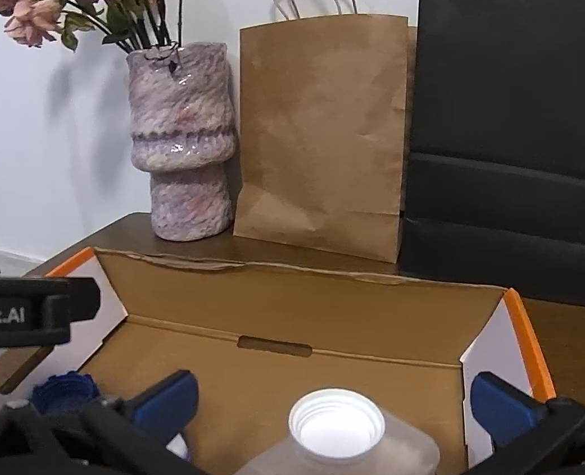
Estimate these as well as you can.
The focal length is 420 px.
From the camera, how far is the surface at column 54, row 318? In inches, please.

Its depth is about 4.9 inches.

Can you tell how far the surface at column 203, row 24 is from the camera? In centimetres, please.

52.5 centimetres or so.

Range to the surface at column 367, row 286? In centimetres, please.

I'd say 27.7 centimetres.

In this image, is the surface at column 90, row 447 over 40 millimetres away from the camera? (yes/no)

yes

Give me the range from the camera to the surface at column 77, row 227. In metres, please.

Its depth is about 0.776 metres.

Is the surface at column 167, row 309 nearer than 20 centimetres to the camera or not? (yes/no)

no

